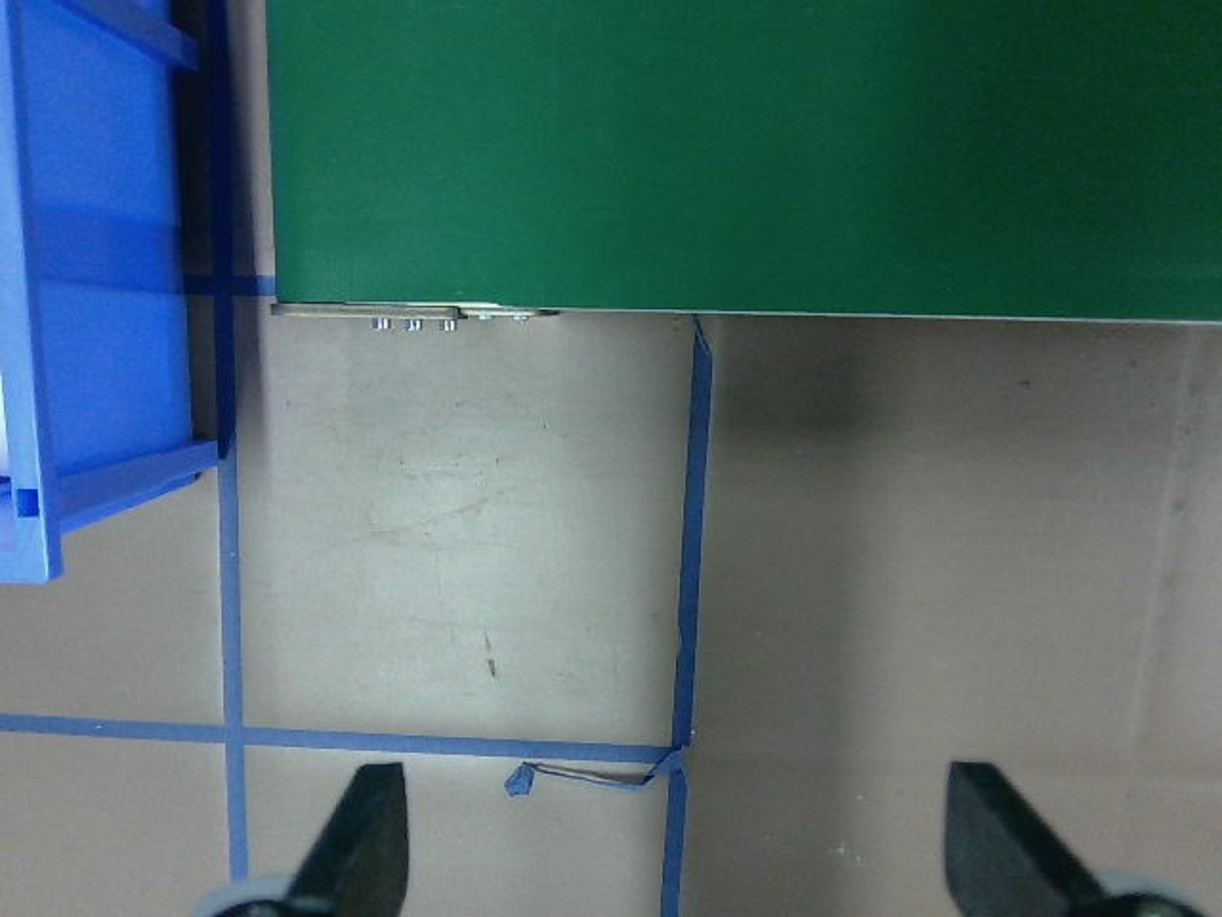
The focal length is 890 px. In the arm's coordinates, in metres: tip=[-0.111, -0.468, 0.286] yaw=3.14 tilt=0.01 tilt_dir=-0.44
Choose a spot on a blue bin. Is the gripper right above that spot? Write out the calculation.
Blue bin: pixel (96, 419)
Spot straight below the gripper: (652, 512)
Gap right in the picture ~ -0.227 m
Gap up in the picture ~ 0.059 m
Picture right, in the arm's axes = (cos(yaw), sin(yaw)) = (cos(3.14), sin(3.14)) = (-1.000, 0.002)
Picture up, in the arm's axes = (-sin(yaw), cos(yaw)) = (-0.002, -1.000)
Move = gap right * picture right + gap up * picture up = -0.227 * (-1.000, 0.002) + 0.059 * (-0.002, -1.000) = (0.227, -0.059) m
Goal = tip + move = (-0.111, -0.468) + (0.227, -0.059) = (0.116, -0.527) m
Length of the move = sqrt(0.227**2 + (-0.059)**2) = 0.235 m
Lined up (within 0.02 m)? 0.235 >= 0.02, so no
